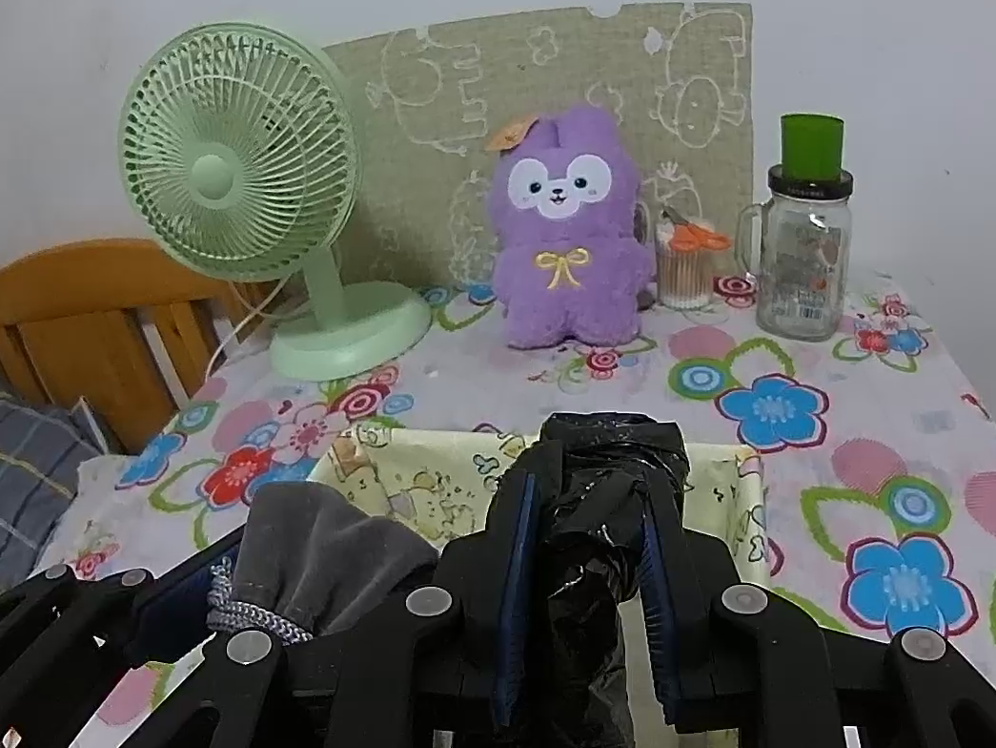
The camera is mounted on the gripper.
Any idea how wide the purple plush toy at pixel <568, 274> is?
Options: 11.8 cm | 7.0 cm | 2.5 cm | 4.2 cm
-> 11.8 cm
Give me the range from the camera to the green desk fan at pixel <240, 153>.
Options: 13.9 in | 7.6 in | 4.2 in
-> 13.9 in
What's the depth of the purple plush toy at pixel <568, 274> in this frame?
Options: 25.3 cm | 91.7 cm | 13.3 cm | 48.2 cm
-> 48.2 cm
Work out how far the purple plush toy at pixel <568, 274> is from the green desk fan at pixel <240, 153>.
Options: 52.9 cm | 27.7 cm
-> 27.7 cm
